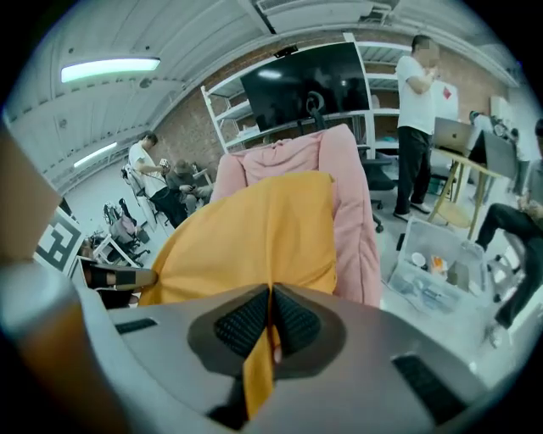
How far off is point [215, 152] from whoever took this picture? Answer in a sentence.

From the viewpoint of this photo, point [215, 152] is 241.5cm away.

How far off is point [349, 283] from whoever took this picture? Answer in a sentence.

From the viewpoint of this photo, point [349, 283] is 21.9cm away.

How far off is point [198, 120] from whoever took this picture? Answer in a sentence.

From the viewpoint of this photo, point [198, 120] is 202.4cm away.

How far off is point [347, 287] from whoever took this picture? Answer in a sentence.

From the viewpoint of this photo, point [347, 287] is 21.6cm away.

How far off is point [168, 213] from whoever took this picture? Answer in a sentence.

From the viewpoint of this photo, point [168, 213] is 125.2cm away.

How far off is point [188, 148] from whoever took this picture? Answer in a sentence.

From the viewpoint of this photo, point [188, 148] is 246.2cm away.

